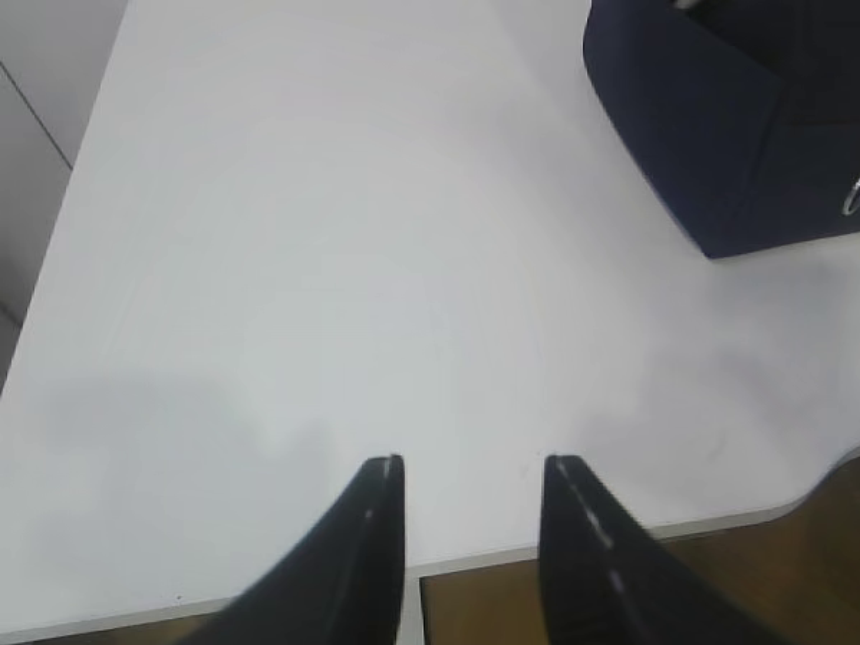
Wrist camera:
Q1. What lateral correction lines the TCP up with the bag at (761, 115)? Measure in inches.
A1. Right by 5.6 inches

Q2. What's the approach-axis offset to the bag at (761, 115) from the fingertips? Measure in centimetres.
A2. 25.7 centimetres

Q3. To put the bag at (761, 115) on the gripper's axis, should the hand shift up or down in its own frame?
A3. Up

